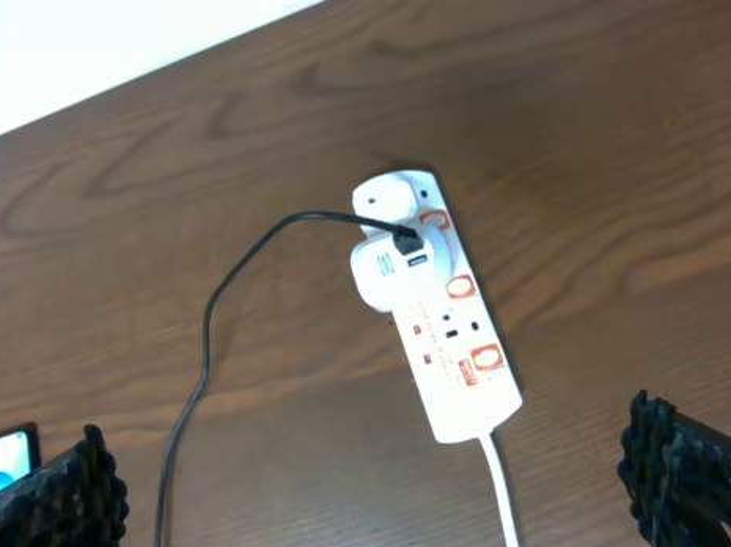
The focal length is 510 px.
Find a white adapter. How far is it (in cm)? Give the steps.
Pixel: (374, 274)
Opposite edges: (416, 383), (504, 348)
Apparent size = sqrt((504 - 416)**2 + (383 - 348)**2) = 95 px
Real size ~ 6.7 cm
Depth = focal length * real size / apparent size = 510 * 6.7 / 95 = 36.0 cm
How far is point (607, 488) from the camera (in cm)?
34.2
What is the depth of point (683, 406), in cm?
34.5
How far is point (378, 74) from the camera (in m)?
0.46
